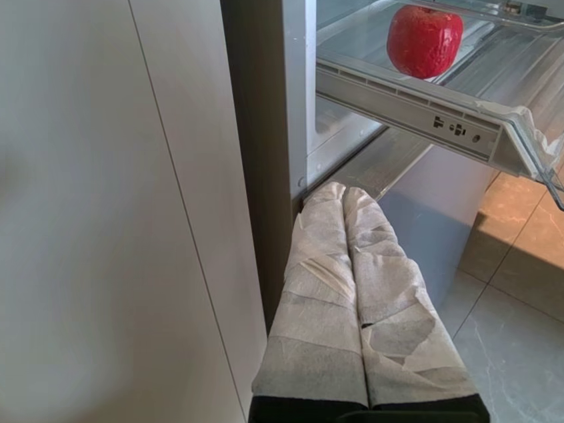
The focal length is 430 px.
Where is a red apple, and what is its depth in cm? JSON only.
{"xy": [427, 31], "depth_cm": 42.5}
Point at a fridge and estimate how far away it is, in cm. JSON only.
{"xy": [471, 117], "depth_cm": 33.0}
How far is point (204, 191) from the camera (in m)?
0.343
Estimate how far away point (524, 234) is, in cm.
142.4
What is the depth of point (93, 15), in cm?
21.4
